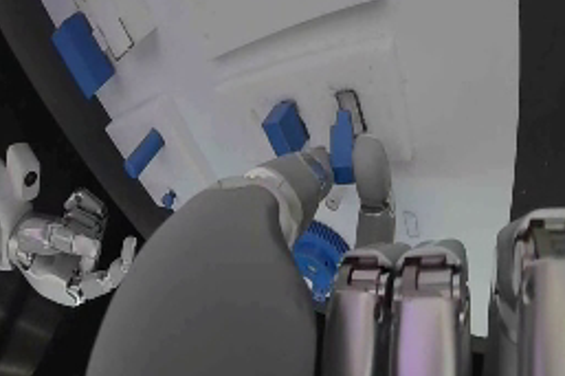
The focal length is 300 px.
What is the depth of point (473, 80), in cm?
11.0
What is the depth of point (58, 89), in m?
0.313
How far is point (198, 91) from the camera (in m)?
0.193
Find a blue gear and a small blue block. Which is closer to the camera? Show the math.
Blue gear: at (317, 256), depth: about 22.9 cm
Small blue block: at (284, 126), depth: about 14.8 cm
Depths: 14.8 < 22.9
Closer to the camera: small blue block
